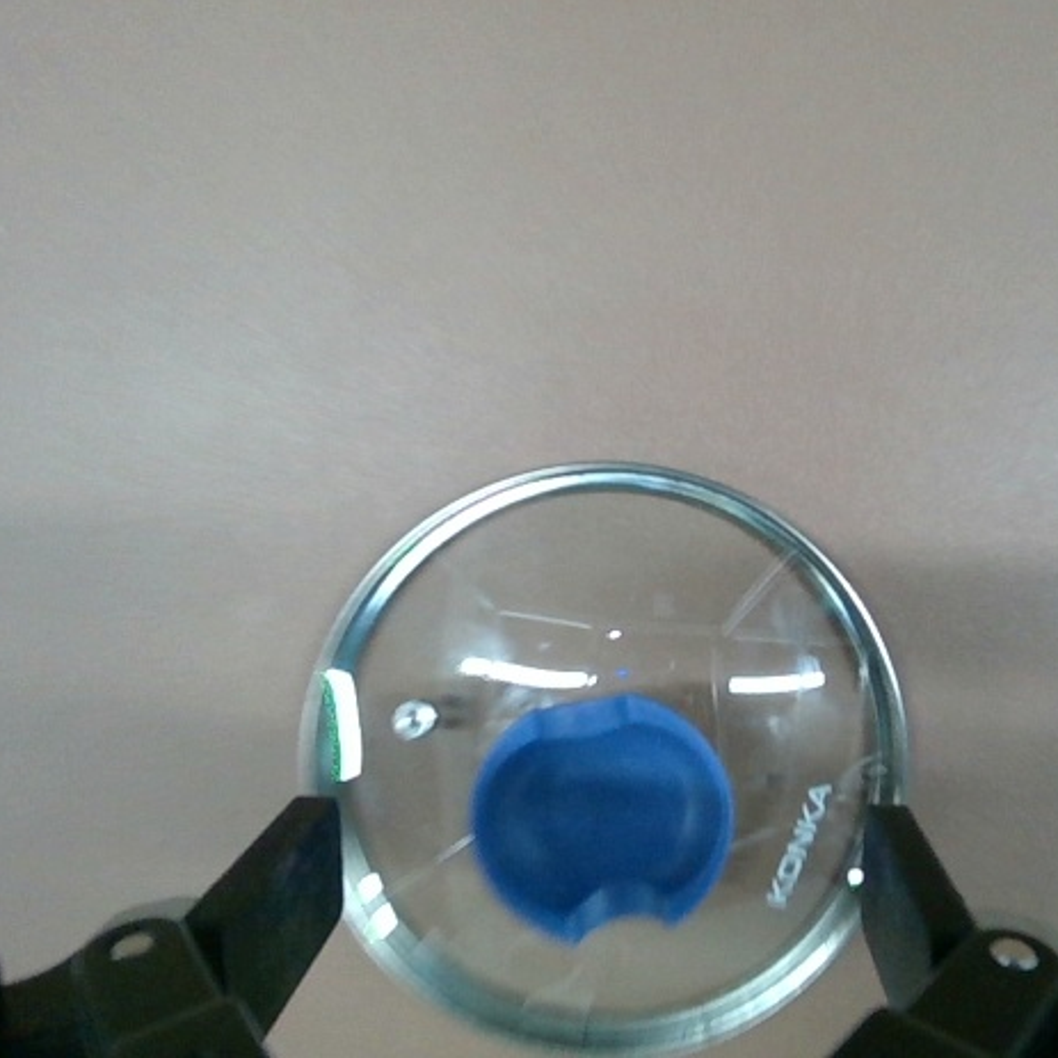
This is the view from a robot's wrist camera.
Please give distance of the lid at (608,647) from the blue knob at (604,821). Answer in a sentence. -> The segment joining the lid and the blue knob has a length of 0.059 m.
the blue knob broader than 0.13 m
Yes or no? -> no
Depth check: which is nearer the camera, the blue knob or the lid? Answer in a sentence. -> Between the blue knob and the lid, the one closer to the camera is the blue knob.
